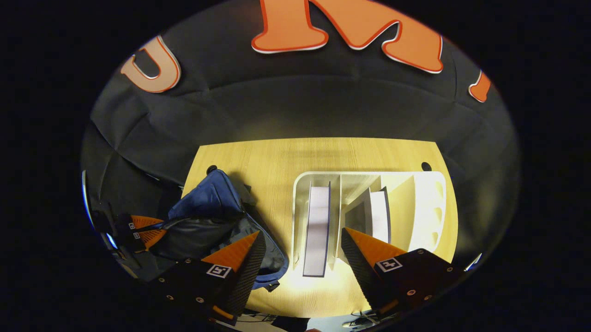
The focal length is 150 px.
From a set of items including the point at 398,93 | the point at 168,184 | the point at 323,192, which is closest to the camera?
the point at 323,192

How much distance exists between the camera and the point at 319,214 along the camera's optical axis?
0.659ft

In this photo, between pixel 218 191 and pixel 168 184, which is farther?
pixel 168 184

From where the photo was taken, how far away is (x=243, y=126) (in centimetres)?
48.7

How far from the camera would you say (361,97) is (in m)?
0.317

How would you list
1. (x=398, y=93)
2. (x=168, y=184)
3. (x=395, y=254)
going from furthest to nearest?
(x=168, y=184), (x=398, y=93), (x=395, y=254)

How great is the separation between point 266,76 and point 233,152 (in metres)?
0.393

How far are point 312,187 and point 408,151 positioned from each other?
511 millimetres

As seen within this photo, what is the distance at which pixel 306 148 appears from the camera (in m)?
0.537

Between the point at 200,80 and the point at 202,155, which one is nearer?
the point at 200,80

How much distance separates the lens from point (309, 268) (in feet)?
0.512

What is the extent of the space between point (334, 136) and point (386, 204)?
0.402 m

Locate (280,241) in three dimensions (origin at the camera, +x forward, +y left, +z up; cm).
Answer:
(39.3, 4.4, -24.1)

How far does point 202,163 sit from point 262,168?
0.309m

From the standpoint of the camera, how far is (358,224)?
0.780 feet

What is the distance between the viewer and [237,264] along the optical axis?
7.9cm

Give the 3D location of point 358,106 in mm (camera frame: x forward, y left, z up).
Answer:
(357, -175, 204)

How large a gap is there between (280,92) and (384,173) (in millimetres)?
322

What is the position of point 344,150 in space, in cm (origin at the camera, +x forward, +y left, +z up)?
(51.5, -17.6, 8.1)

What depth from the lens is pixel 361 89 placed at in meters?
0.288

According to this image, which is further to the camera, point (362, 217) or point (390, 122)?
point (390, 122)

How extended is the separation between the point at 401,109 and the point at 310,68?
302mm

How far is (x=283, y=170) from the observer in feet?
1.663
